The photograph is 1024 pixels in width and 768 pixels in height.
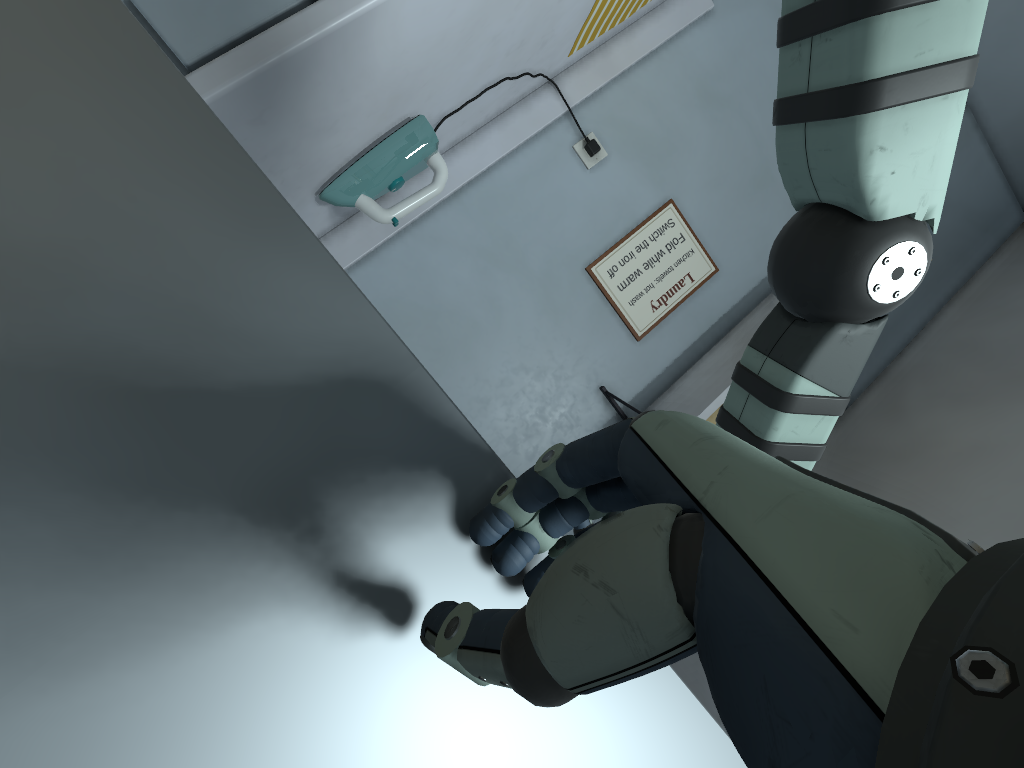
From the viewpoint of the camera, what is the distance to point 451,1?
2.342 feet

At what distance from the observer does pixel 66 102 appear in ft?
0.422

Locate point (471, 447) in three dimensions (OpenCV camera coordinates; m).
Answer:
(-0.016, 0.025, 0.173)

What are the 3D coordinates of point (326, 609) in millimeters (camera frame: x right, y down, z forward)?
(-53, 64, 127)

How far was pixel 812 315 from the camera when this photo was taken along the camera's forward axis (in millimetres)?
311

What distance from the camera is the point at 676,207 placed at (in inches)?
56.48

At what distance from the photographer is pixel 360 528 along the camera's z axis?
0.139 metres

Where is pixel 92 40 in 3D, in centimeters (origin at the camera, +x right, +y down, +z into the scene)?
(-13.0, -10.6, 13.8)

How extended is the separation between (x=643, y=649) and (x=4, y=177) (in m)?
0.185

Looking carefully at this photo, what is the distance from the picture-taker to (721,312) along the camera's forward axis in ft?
4.884

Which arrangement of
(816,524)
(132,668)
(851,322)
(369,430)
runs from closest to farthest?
(816,524) → (132,668) → (369,430) → (851,322)

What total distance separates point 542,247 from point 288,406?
1.275m

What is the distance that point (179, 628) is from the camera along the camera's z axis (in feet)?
0.353

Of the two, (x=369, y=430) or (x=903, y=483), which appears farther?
(x=903, y=483)

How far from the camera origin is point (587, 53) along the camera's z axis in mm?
1350

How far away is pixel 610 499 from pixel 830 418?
282mm

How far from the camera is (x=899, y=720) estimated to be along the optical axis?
0.133 feet

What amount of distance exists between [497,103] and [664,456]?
1355 mm

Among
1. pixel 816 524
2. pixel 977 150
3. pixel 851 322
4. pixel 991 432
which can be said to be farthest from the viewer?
pixel 977 150

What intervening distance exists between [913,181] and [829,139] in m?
0.054

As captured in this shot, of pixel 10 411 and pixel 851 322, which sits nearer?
pixel 10 411

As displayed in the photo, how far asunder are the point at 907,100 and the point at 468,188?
1.168 meters
